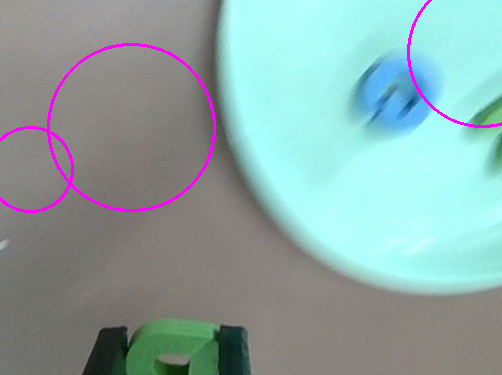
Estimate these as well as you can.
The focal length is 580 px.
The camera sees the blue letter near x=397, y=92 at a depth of 9.4 inches.
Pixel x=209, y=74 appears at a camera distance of 9.1 inches.
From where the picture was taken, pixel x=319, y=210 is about 9.4 inches away.
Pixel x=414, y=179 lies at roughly 10.1 inches from the camera.
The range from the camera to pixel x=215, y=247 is 10.0 inches.
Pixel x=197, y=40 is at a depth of 9.0 inches.
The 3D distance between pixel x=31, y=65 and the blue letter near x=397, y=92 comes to 5.9 inches.
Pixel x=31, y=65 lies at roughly 8.6 inches from the camera.
